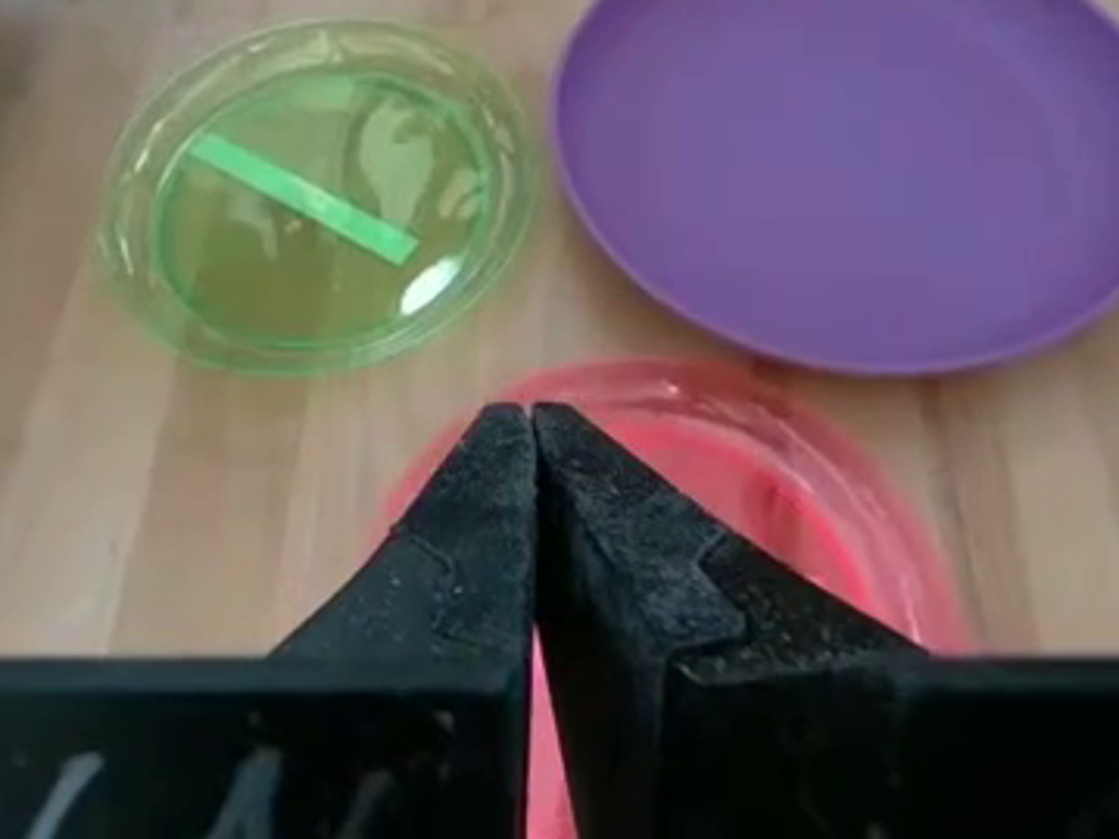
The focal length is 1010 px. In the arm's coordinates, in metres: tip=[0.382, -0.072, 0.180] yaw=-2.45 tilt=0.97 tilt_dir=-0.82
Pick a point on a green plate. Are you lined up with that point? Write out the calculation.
Green plate: pixel (322, 173)
Where the gripper would land if lowered straight down: (538, 773)
Offset right in the image ≈ -0.067 m
Offset up in the image ≈ 0.201 m
Image right, in the arm's axes = (cos(yaw), sin(yaw)) = (cos(-2.45), sin(-2.45)) = (-0.770, -0.638)
Image up, in the arm's axes = (-sin(yaw), cos(yaw)) = (0.638, -0.770)
Move = offset right × image right + offset up × image up = -0.067 × (-0.770, -0.638) + 0.201 × (0.638, -0.770) = (0.180, -0.112) m
Target = tip + move = (0.382, -0.072) + (0.180, -0.112) = (0.562, -0.184) m
Length of the move = √(0.180² + (-0.112)²) = 0.212 m
Lined up (within 0.02 m)? 0.212 ≥ 0.02, so no
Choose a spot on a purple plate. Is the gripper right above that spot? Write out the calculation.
Purple plate: pixel (871, 135)
Where the gripper would land if lowered straight down: (538, 773)
Offset right in the image ≈ 0.125 m
Offset up in the image ≈ 0.196 m
Image right, in the arm's axes = (cos(yaw), sin(yaw)) = (cos(-2.45), sin(-2.45)) = (-0.770, -0.638)
Image up, in the arm's axes = (-sin(yaw), cos(yaw)) = (0.638, -0.770)
Move = offset right × image right + offset up × image up = 0.125 × (-0.770, -0.638) + 0.196 × (0.638, -0.770) = (0.029, -0.231) m
Target = tip + move = (0.382, -0.072) + (0.029, -0.231) = (0.411, -0.303) m
Length of the move = √(0.029² + (-0.231)²) = 0.233 m
Lined up (within 0.02 m)? 0.233 ≥ 0.02, so no
